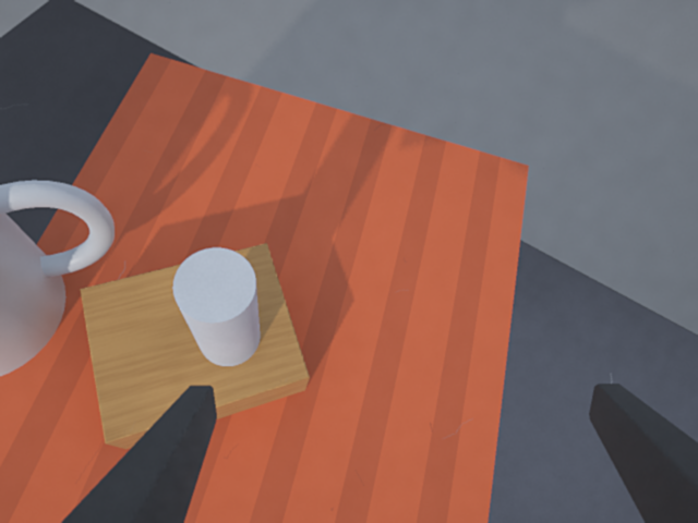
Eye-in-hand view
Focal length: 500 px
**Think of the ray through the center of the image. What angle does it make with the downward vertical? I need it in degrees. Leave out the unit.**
25

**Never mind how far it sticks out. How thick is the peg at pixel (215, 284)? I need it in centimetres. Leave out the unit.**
2.7

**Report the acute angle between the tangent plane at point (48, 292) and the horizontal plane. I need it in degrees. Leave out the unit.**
90

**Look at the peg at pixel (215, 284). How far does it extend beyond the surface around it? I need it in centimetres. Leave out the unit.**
6.3

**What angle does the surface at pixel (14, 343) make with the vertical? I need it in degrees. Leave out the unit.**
0

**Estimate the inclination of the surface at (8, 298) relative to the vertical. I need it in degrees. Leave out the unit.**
0

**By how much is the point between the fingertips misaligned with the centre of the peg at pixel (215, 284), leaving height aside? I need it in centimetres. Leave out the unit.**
6.8

